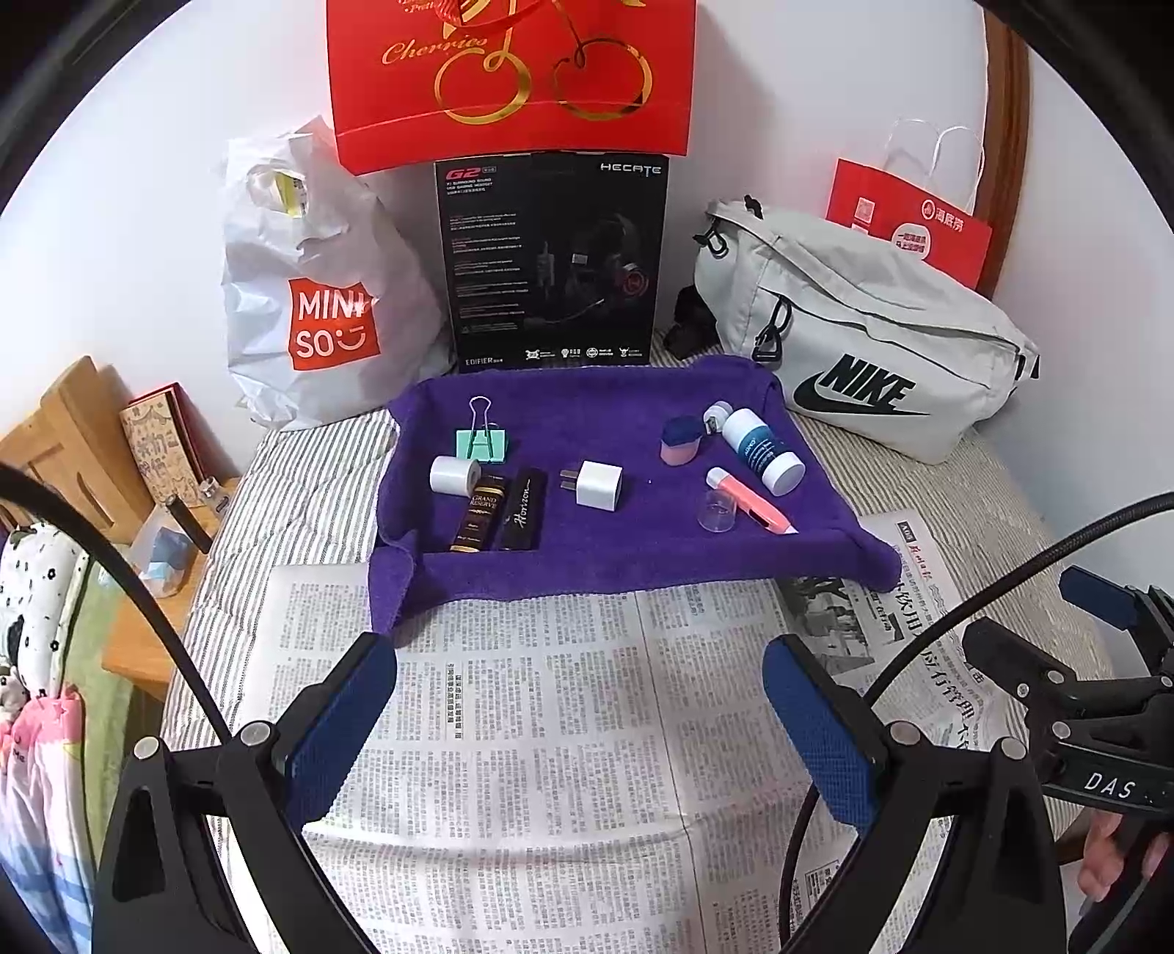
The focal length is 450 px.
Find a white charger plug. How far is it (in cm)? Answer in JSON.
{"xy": [598, 485], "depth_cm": 31.4}
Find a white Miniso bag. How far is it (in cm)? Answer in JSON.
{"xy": [315, 294], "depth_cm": 30.0}
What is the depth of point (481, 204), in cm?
32.3
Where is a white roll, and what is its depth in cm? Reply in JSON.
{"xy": [453, 475], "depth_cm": 32.1}
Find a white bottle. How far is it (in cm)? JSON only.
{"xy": [759, 450], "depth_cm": 33.6}
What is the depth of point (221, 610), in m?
0.266
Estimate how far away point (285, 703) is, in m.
0.225
